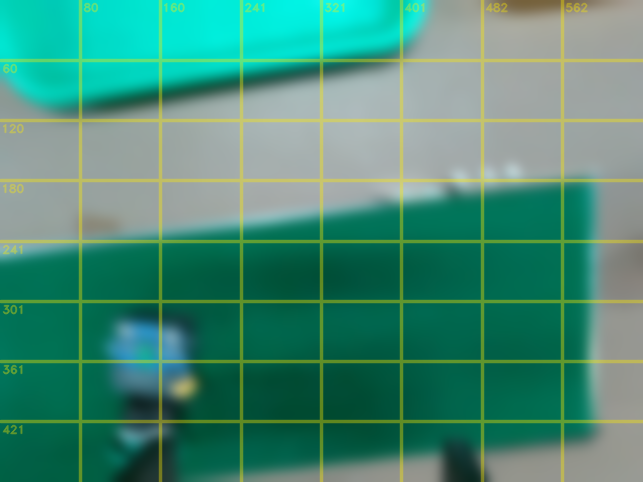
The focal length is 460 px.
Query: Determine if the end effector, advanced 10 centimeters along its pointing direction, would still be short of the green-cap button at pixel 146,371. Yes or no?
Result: no
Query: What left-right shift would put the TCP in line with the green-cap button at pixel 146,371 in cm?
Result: left by 10
